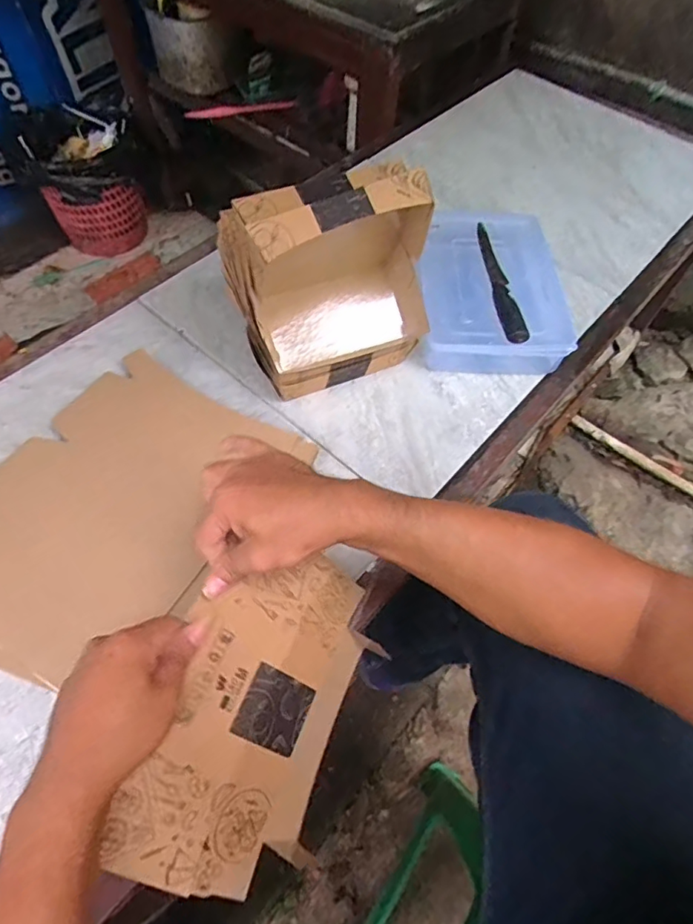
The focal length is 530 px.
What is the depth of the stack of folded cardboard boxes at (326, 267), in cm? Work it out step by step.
Edges: (323, 170), (321, 390)
Real span across the view ≈ 24.7 cm
Apparent span = √((323 − 321)² + (390 − 170)²) = 220 px
Depth = focal length × real span / apparent span = 530 × 24.7 / 220 = 59.5 cm
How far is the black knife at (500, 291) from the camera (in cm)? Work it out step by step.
Edges: (476, 225), (525, 342)
Real span across the view ≈ 16.8 cm
Apparent span = √((525 − 476)² + (342 − 225)²) = 127 px
Depth = focal length × real span / apparent span = 530 × 16.8 / 127 = 70.1 cm
